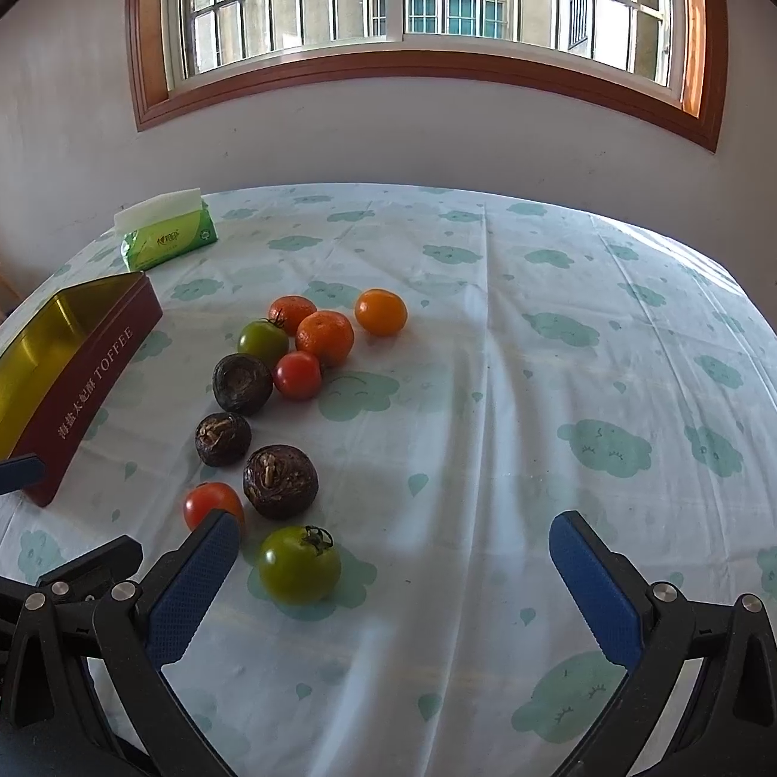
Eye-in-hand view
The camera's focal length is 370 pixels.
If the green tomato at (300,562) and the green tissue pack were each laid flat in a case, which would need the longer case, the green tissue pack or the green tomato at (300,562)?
the green tissue pack
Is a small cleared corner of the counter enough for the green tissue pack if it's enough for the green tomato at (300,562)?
no
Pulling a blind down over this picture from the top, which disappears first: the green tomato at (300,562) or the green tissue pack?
the green tissue pack
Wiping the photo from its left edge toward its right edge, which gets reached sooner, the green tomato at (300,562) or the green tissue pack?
the green tissue pack
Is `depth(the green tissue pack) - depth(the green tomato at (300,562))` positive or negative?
positive
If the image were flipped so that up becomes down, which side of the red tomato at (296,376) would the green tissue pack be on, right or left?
left
